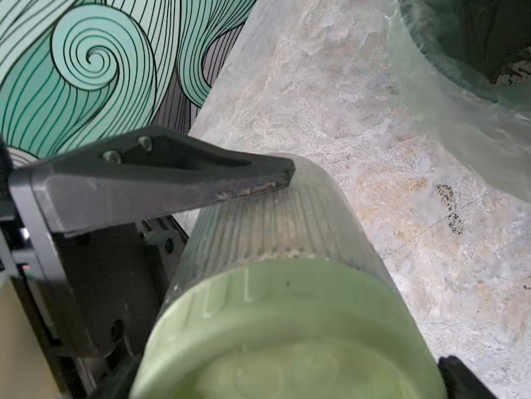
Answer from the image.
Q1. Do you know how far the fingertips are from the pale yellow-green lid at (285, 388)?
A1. 1.5 centimetres

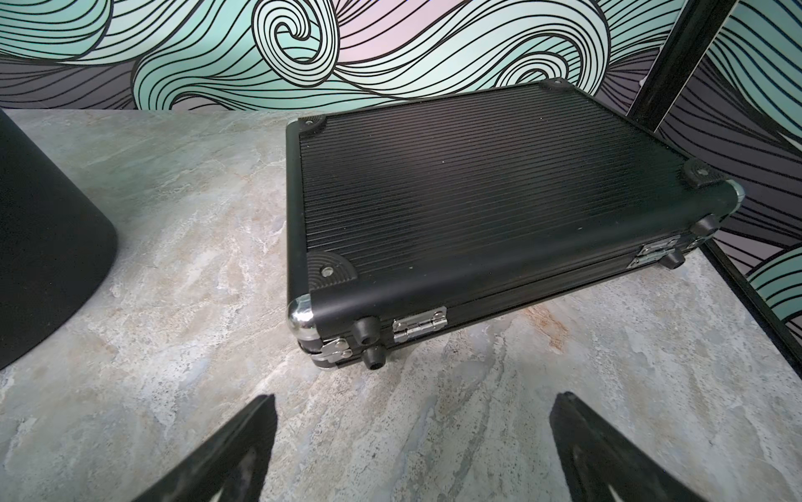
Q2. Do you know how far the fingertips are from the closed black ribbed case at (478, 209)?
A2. 12.5 centimetres

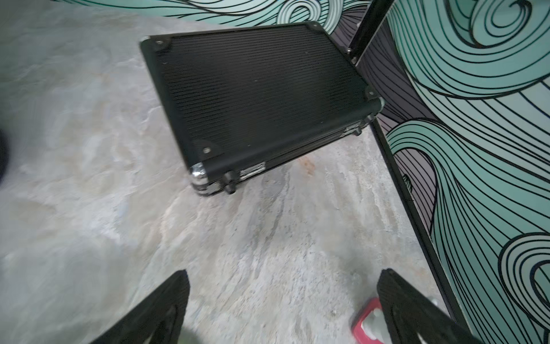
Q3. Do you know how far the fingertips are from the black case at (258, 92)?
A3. 21.8 centimetres

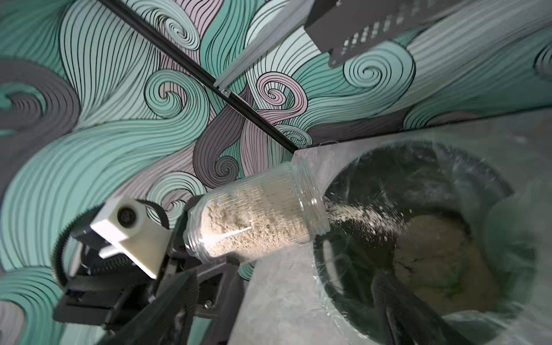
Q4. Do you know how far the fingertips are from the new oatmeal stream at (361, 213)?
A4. 26.7 centimetres

